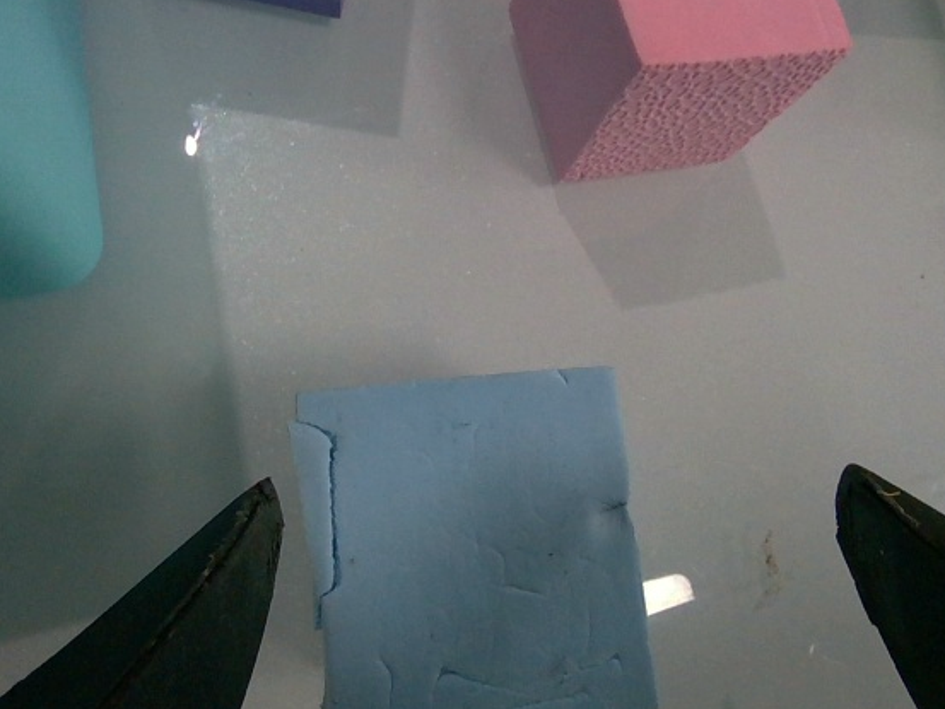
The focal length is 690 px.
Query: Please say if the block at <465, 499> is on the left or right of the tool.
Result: I'm going with left.
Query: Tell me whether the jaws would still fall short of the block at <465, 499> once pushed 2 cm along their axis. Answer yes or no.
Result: No.
